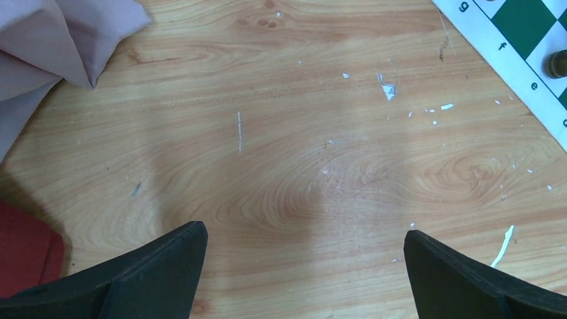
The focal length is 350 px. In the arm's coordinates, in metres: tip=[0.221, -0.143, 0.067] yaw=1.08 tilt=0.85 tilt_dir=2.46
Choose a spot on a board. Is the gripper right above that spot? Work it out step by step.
Board: pixel (520, 26)
Spot straight below the gripper: (283, 216)
Error right in the picture ≈ 0.155 m
Error up in the picture ≈ 0.127 m
Picture right, in the arm's axes = (cos(yaw), sin(yaw)) = (cos(1.08), sin(1.08)) = (0.471, 0.882)
Picture up, in the arm's axes = (-sin(yaw), cos(yaw)) = (-0.882, 0.471)
Move = error right × picture right + error up × picture up = 0.155 × (0.471, 0.882) + 0.127 × (-0.882, 0.471) = (-0.039, 0.197) m
New position = tip + move = (0.221, -0.143) + (-0.039, 0.197) = (0.182, 0.054) m
Length of the move = √((-0.039)² + 0.197²) = 0.201 m
Lined up (within 0.02 m)? 0.201 ≥ 0.02, so no
